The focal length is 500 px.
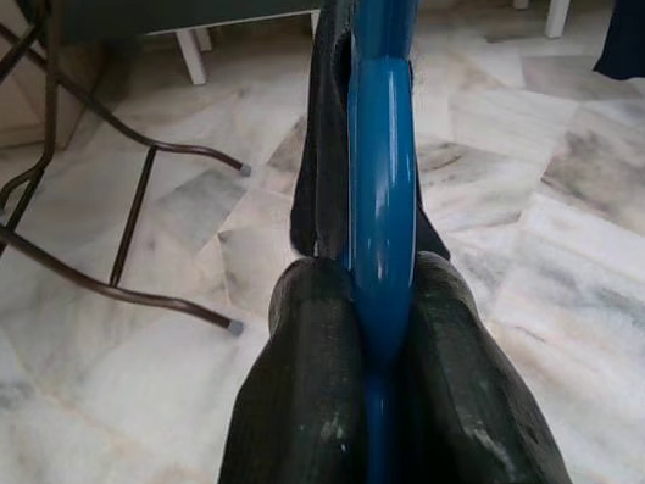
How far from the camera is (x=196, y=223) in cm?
107.6

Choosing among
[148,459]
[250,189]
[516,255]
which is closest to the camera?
[148,459]

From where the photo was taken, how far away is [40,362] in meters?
0.874

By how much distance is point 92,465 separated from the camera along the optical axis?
0.743 meters

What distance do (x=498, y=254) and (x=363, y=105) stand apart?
922 mm

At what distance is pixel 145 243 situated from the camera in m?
1.050

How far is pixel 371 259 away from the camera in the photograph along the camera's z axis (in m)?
0.071

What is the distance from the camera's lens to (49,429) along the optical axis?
2.590 ft

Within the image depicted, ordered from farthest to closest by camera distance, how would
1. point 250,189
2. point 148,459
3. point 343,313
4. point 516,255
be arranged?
point 250,189
point 516,255
point 148,459
point 343,313

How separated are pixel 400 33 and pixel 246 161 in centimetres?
116.4

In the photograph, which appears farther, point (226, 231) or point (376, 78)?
point (226, 231)

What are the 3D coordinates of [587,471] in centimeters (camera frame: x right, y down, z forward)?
(37.2, 32.3, 66.5)

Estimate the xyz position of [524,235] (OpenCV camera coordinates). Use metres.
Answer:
(0.403, -0.011, 0.959)

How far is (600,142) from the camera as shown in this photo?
3.697 feet

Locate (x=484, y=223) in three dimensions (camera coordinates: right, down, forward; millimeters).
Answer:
(333, -36, 992)

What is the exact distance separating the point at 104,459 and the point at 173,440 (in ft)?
0.355

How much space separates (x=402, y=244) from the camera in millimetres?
71

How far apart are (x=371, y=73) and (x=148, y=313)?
92.1cm

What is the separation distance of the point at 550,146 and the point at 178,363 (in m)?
0.943

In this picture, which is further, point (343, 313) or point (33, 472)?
point (33, 472)

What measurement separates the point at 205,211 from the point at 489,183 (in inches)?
25.00

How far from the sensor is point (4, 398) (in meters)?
0.836

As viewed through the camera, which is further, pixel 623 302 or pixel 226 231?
pixel 226 231
